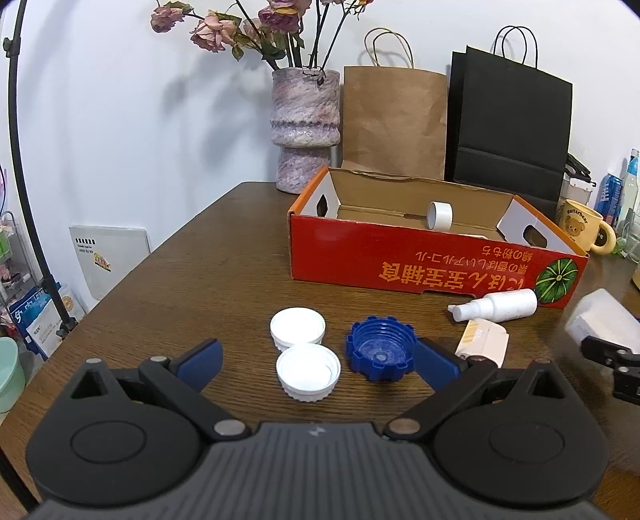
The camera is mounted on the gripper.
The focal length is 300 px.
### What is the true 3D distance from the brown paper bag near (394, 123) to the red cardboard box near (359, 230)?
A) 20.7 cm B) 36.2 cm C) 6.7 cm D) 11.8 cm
B

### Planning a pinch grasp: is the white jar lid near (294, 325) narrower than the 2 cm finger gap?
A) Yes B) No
B

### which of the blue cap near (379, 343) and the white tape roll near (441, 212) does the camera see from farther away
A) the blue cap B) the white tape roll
B

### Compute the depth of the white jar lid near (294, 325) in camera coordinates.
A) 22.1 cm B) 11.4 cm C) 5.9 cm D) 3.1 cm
A

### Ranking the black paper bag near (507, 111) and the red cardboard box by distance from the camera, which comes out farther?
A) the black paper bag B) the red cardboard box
A

